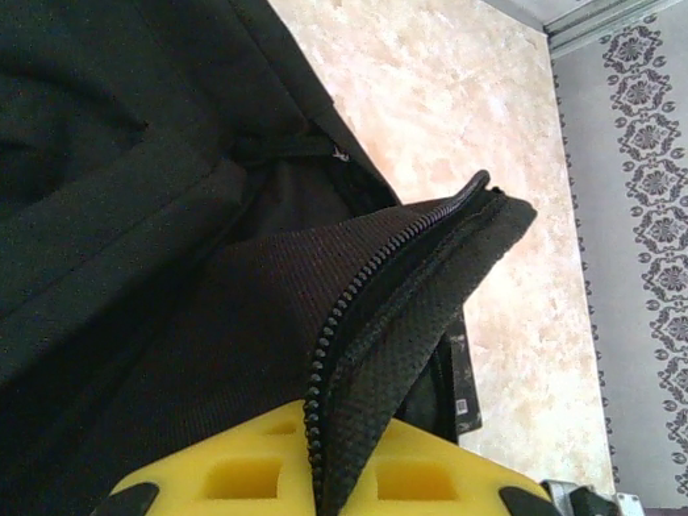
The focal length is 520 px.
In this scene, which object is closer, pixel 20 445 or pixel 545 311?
pixel 20 445

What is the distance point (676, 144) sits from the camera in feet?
2.08

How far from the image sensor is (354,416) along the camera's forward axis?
0.230 ft

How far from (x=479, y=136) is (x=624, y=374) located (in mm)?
376

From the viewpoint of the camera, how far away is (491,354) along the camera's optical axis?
1.615 feet

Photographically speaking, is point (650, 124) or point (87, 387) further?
point (650, 124)

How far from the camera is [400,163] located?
0.45 metres

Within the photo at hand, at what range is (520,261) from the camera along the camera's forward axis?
21.66 inches

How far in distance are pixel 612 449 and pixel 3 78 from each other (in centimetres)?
75.4

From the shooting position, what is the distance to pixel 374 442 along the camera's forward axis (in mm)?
67

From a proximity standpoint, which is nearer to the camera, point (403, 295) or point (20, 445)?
point (403, 295)

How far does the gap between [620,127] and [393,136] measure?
40.1 cm

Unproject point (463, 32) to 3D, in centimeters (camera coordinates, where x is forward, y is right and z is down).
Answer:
(55.0, 12.8, -24.2)

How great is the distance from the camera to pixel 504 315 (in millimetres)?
516

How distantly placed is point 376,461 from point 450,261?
0.124 feet

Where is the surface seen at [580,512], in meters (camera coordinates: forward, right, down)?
(0.342, 0.153, 0.164)

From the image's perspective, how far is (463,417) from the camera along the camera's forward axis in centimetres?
42.4

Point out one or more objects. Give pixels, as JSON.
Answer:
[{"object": "student bag", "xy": [70, 184]}]
